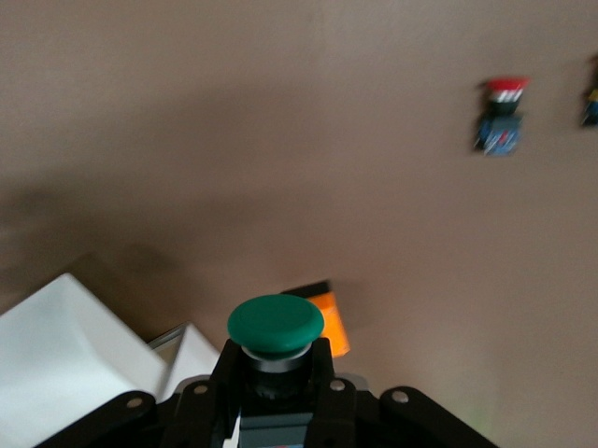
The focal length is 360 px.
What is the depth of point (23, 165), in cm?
41.6
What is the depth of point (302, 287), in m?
0.496
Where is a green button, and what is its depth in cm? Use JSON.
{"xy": [278, 322], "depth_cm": 14.0}
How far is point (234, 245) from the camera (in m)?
0.467
